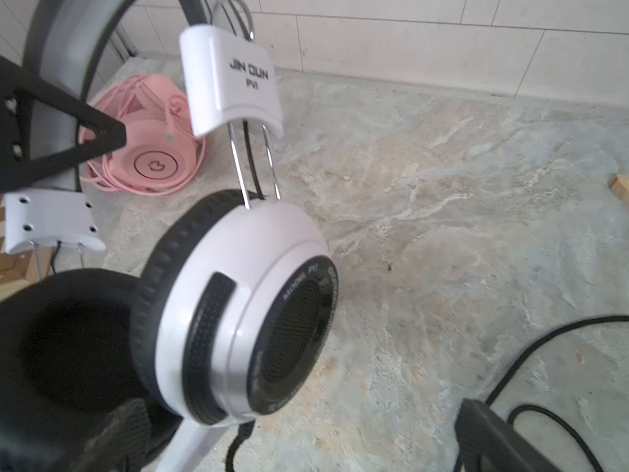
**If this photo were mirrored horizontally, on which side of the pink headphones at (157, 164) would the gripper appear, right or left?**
left

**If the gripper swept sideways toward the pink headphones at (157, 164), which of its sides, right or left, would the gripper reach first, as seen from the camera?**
right

